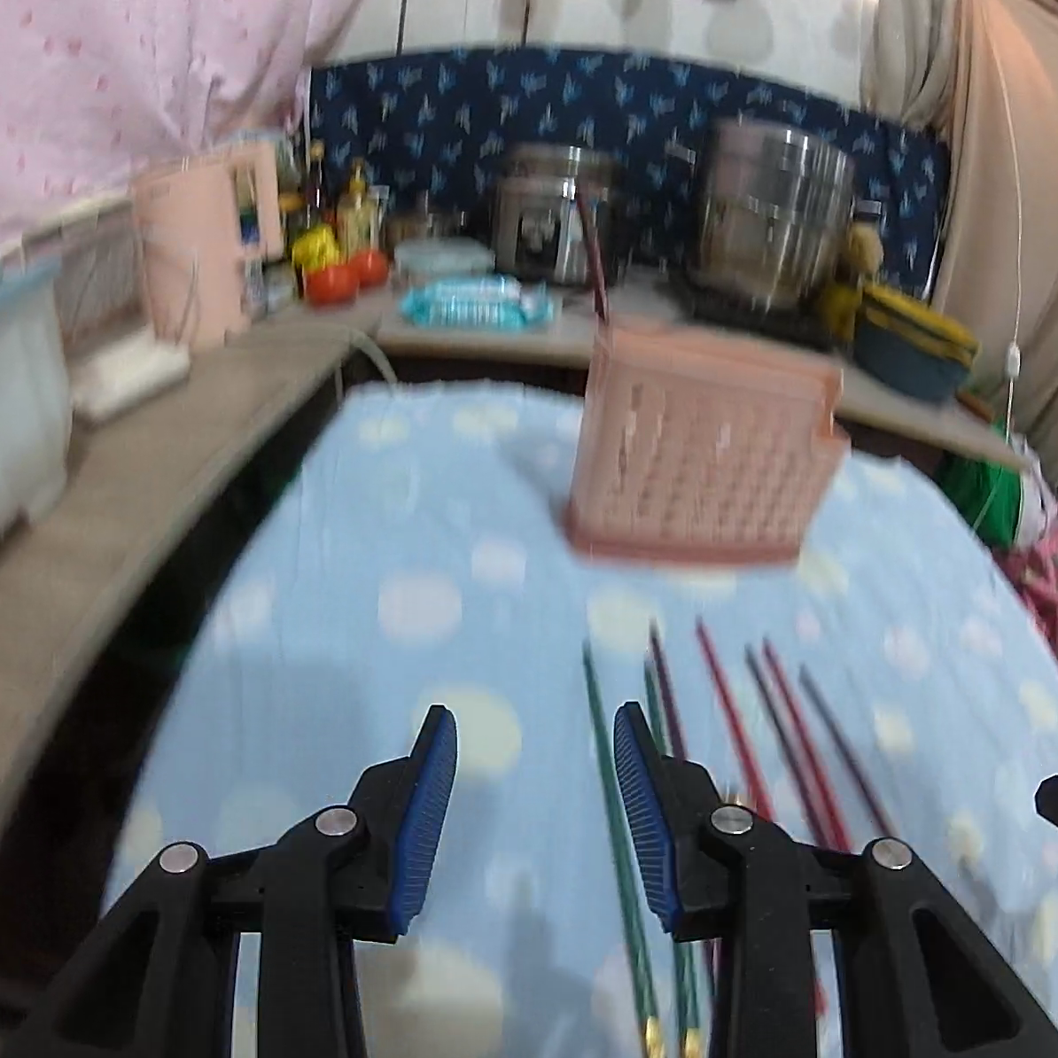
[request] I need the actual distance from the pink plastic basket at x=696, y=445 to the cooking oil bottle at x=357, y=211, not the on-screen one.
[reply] Roughly 36.0 inches
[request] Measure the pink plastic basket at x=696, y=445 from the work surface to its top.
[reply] Roughly 5.6 inches
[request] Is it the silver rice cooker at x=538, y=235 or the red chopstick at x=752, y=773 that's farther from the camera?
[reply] The silver rice cooker
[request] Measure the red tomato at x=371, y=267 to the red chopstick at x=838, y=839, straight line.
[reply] Roughly 37.2 inches
